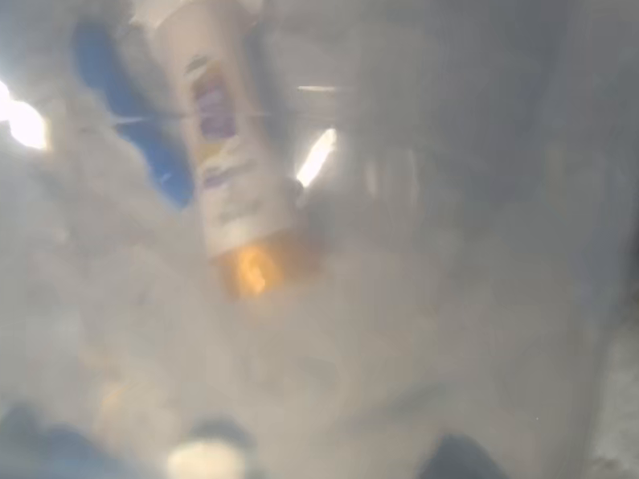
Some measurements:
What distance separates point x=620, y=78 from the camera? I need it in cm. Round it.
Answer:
It's about 23 cm away.
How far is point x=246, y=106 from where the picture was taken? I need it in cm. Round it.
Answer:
Depth: 22 cm.
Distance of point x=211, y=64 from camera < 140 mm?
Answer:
No.
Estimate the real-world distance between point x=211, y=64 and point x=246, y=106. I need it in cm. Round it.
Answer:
It comes to 2 cm.
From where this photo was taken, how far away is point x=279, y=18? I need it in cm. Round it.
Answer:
About 21 cm.
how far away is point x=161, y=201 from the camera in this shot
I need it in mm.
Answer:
About 226 mm.
